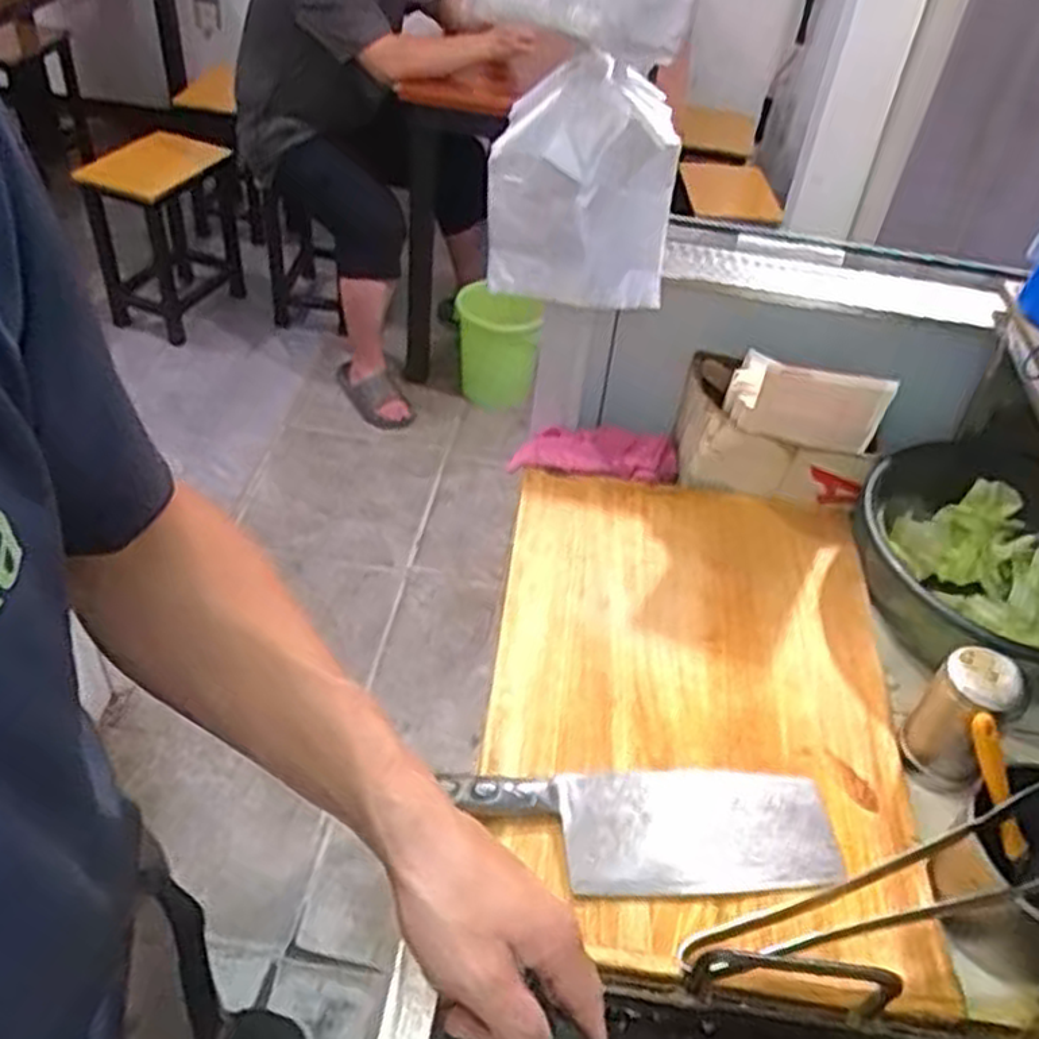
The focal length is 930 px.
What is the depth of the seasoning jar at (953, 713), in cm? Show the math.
Opposite edges: (1012, 658), (925, 786)
True size ≈ 11.9 cm
Apparent size = √((1012 - 925)² + (786 - 658)²) = 155 px
Depth = focal length × true size / apparent size = 930 × 11.9 / 155 = 71.4 cm
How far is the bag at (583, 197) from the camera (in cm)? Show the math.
Opposite edges: (588, 50), (586, 310)
True size ≈ 22.1 cm
Apparent size = √((588 - 586)² + (310 - 50)²) = 260 px
Depth = focal length × true size / apparent size = 930 × 22.1 / 260 = 79.0 cm
